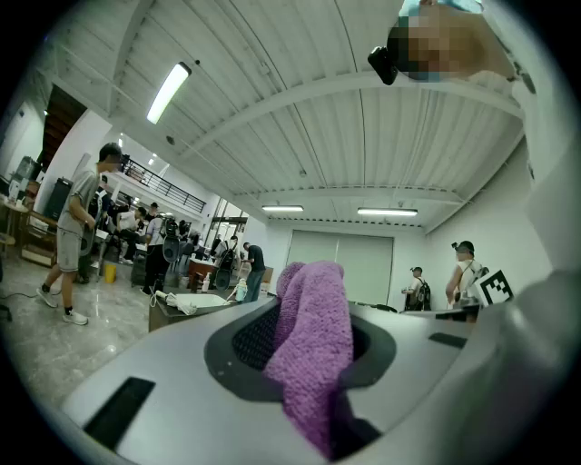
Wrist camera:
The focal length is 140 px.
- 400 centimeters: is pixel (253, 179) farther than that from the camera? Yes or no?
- No
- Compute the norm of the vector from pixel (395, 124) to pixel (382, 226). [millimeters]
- 3372 millimeters
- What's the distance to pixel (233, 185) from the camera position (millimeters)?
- 3447 millimeters
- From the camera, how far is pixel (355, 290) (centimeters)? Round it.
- 378 centimeters
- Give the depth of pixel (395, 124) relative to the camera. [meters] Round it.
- 1.12 meters
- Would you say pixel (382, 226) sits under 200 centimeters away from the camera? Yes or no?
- No
